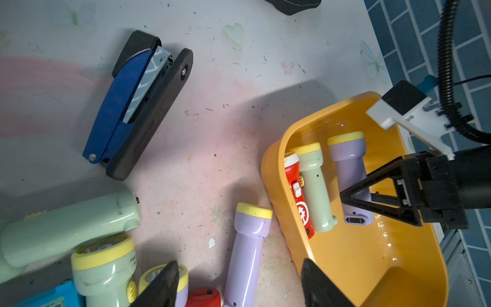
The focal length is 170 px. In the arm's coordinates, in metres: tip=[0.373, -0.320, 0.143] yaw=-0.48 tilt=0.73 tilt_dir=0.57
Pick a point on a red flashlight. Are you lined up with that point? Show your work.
Red flashlight: pixel (292, 164)
Where the gripper would land if it went straight down: (197, 222)
Offset right in the image ≈ 0.108 m
Offset up in the image ≈ 0.066 m
Image right, in the arm's axes = (cos(yaw), sin(yaw)) = (cos(-0.48), sin(-0.48)) = (0.887, -0.462)
Image up, in the arm's axes = (-sin(yaw), cos(yaw)) = (0.462, 0.887)
Move = offset right * image right + offset up * image up = 0.108 * (0.887, -0.462) + 0.066 * (0.462, 0.887) = (0.126, 0.009) m
Target = tip + move = (0.373, -0.320) + (0.126, 0.009) = (0.499, -0.311) m
Length of the move = sqrt(0.126^2 + 0.009^2) = 0.126 m
Lined up (within 0.02 m)? 0.126 >= 0.02, so no
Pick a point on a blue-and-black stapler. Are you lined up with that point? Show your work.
Blue-and-black stapler: pixel (151, 77)
Where the gripper would land if it went straight down: (197, 222)
Offset right in the image ≈ -0.060 m
Offset up in the image ≈ 0.152 m
Image right, in the arm's axes = (cos(yaw), sin(yaw)) = (cos(-0.48), sin(-0.48)) = (0.887, -0.462)
Image up, in the arm's axes = (-sin(yaw), cos(yaw)) = (0.462, 0.887)
Move = offset right * image right + offset up * image up = -0.060 * (0.887, -0.462) + 0.152 * (0.462, 0.887) = (0.017, 0.163) m
Target = tip + move = (0.373, -0.320) + (0.017, 0.163) = (0.390, -0.157) m
Length of the move = sqrt(0.017^2 + 0.163^2) = 0.164 m
Lined up (within 0.02 m)? 0.164 >= 0.02, so no
